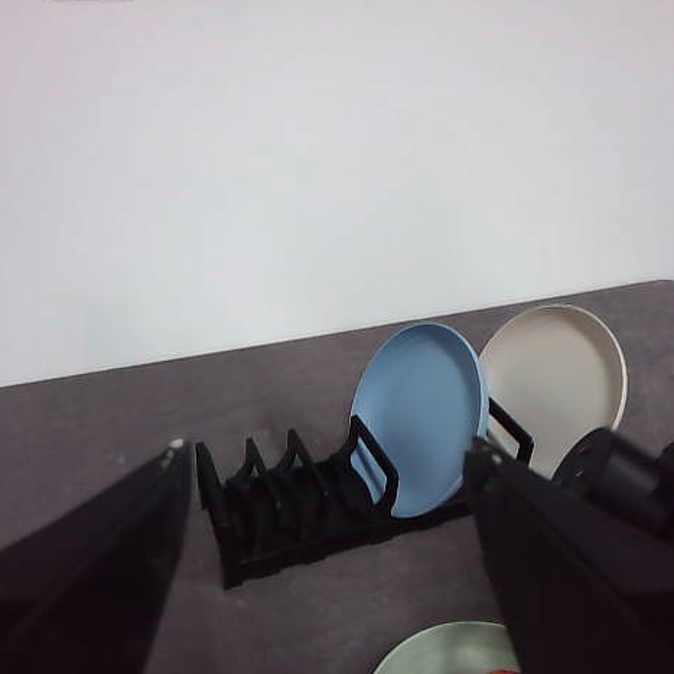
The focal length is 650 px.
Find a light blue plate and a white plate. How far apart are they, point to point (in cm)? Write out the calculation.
Light blue plate: at (420, 400), depth ~ 69.6 cm
White plate: at (554, 367), depth ~ 73.6 cm
Offset in the image plane ~ 15.9 cm
Depth offset = 73.6 - 69.6 = 4.0 cm
Total distance = sqrt(offset in the image plane**2 + depth offset**2) = sqrt(15.9**2 + 4.0**2) = 16.4 cm
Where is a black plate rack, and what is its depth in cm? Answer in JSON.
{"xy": [295, 511], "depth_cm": 65.4}
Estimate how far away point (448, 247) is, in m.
1.014
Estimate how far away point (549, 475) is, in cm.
68.5
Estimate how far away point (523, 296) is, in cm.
111.4
